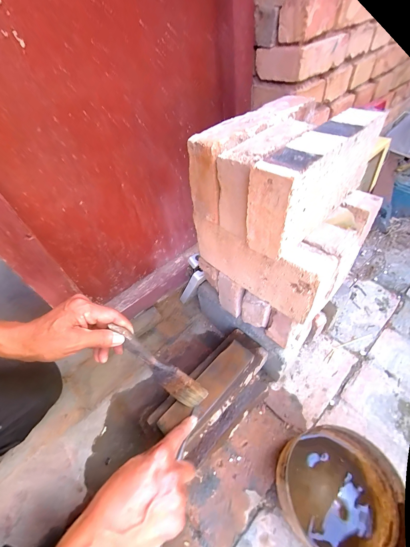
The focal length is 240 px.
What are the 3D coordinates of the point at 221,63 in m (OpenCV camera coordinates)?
(0.034, -0.446, 0.517)

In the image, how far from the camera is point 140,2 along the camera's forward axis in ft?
1.296

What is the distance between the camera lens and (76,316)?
1.061ft

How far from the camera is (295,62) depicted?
0.468 metres

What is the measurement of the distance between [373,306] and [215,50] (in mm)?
693

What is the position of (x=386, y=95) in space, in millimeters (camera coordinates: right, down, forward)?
(571, -560, 766)

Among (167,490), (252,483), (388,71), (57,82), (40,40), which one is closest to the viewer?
(167,490)

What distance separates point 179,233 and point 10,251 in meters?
0.411

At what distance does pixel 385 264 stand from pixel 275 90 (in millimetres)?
558

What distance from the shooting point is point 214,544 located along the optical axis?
1.271ft

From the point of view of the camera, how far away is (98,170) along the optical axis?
478 millimetres

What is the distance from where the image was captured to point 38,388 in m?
0.416

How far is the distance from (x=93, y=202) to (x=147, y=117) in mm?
205

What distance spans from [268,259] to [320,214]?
9.3cm

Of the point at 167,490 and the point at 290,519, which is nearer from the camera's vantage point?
the point at 167,490

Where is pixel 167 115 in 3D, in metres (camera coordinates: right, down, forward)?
(-0.080, -0.337, 0.521)

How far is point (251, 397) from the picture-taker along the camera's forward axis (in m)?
0.471

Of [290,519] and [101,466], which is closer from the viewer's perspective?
[290,519]

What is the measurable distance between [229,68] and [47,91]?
1.205 ft

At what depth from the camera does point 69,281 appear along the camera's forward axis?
48.6 centimetres

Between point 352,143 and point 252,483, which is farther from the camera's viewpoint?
point 252,483

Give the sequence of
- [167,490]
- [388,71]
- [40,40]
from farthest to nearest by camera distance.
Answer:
[388,71] → [40,40] → [167,490]

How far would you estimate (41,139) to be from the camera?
396mm
